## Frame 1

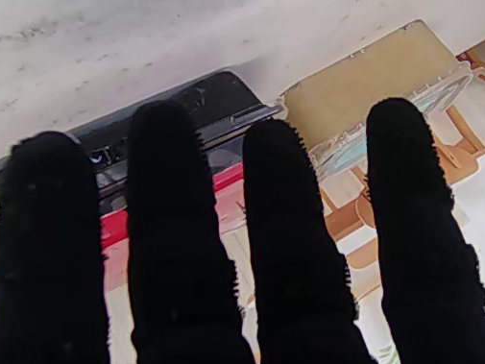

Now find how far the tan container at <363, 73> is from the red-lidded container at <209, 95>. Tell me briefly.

About 14.8 cm, straight-line.

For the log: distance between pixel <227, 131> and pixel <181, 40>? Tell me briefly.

Around 5.1 cm.

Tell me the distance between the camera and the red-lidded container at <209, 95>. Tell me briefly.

28.3 cm from the camera.

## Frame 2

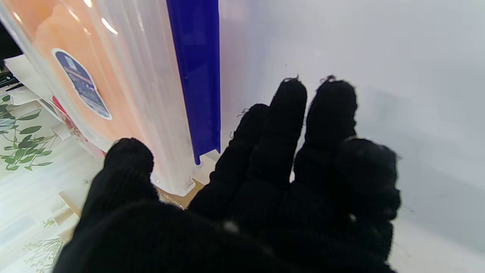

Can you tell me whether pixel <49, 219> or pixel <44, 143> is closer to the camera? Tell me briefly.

Pixel <49, 219> is nearer the lens.

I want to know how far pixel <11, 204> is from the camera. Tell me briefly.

Pixel <11, 204> sits about 52.2 cm away.

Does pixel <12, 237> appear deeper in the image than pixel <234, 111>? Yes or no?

Yes

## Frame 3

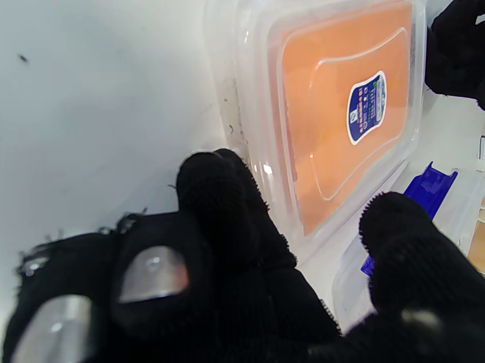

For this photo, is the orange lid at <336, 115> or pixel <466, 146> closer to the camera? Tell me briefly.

The orange lid at <336, 115> is the nearer one.

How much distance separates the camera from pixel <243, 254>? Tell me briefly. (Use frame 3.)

About 7.1 cm from the camera.

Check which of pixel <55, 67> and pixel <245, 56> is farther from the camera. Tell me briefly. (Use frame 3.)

Pixel <245, 56> is deeper.

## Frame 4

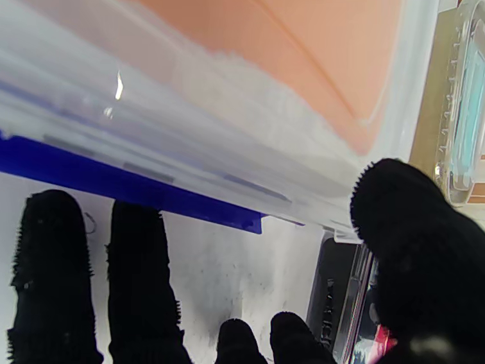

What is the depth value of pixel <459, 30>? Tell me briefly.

It's about 27.4 cm away.

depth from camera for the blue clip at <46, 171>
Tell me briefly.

11.2 cm from the camera.

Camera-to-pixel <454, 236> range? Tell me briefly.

Somewhere near 6.0 cm.

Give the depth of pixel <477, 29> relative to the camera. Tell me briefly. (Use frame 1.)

The depth is 52.8 cm.

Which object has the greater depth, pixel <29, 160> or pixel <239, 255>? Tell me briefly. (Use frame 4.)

I think pixel <239, 255>.

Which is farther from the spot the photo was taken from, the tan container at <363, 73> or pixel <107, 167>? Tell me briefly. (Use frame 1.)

The tan container at <363, 73> sits farther back.

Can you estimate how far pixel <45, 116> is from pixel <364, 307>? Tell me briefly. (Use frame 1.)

Looks like 42.7 cm.

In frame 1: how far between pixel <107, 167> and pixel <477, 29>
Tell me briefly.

About 44.7 cm, straight-line.

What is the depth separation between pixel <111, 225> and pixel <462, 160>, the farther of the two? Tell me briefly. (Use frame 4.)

Roughly 17.0 cm farther from the camera.

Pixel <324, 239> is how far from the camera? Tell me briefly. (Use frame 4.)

The depth is 24.7 cm.

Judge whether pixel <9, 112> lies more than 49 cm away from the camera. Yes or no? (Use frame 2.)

Yes

